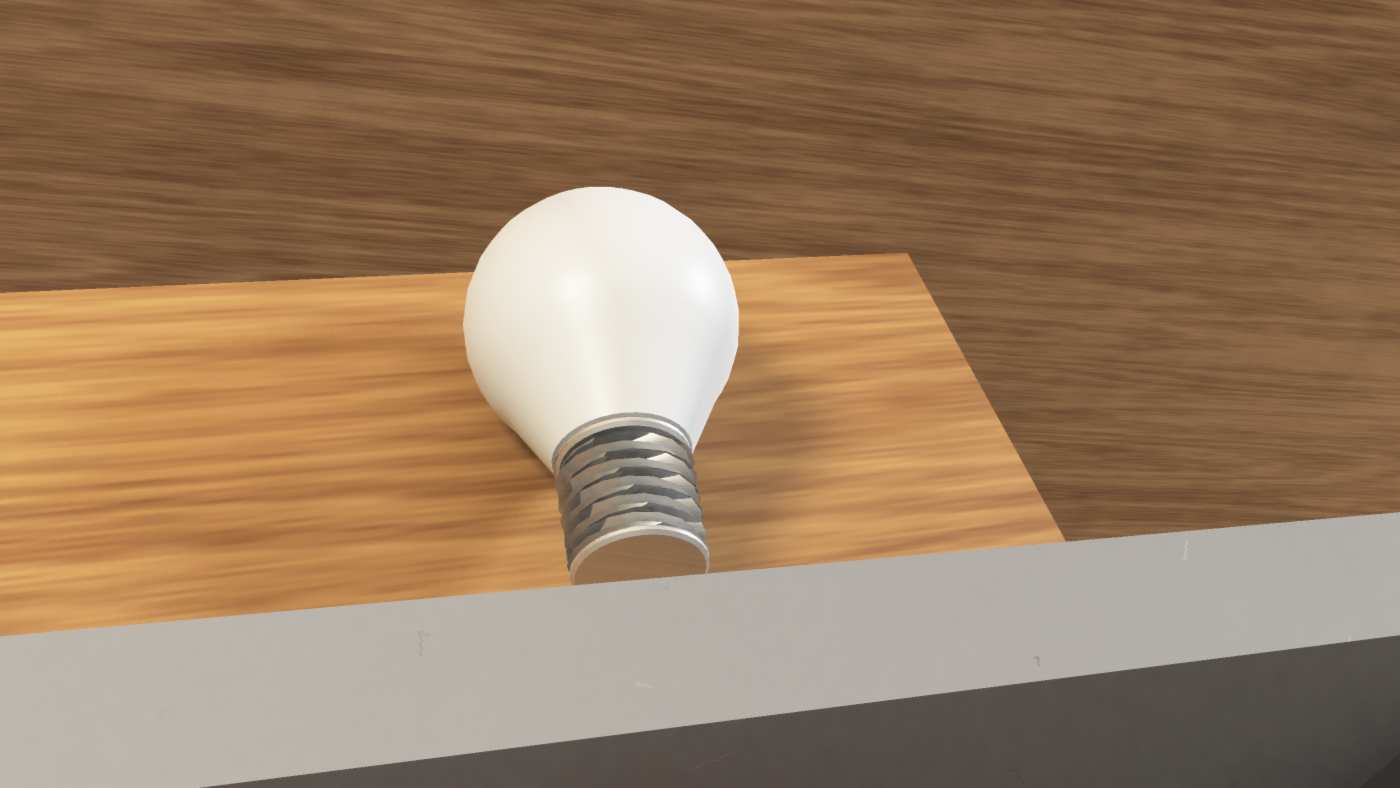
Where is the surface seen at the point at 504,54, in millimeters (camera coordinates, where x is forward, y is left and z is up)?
(675, 54, 94)

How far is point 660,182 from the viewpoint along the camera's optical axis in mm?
738

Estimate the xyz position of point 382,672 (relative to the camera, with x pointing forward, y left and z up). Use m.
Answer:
(0.187, 0.024, -0.021)

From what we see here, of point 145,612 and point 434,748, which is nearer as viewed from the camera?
point 434,748

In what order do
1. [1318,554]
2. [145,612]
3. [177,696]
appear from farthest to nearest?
[145,612], [1318,554], [177,696]

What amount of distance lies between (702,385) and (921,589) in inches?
3.22

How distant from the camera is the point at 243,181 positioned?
688 mm

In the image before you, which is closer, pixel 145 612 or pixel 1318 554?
pixel 1318 554

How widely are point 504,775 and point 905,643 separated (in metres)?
0.040

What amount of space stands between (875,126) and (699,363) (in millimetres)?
461

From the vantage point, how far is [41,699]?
0.173 metres

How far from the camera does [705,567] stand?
28.3 cm

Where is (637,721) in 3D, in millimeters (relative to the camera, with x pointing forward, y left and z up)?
(194, 5, -26)

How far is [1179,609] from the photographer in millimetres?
229

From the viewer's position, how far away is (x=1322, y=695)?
0.807ft

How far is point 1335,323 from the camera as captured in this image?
2.987ft

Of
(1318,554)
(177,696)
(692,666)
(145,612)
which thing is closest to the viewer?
(177,696)

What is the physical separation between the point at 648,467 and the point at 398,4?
389mm

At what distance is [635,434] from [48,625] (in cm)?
6.9

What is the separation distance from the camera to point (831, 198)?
0.767m

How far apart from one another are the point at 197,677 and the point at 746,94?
1.801 ft

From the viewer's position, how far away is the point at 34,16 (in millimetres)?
618

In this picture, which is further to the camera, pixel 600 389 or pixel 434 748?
pixel 600 389
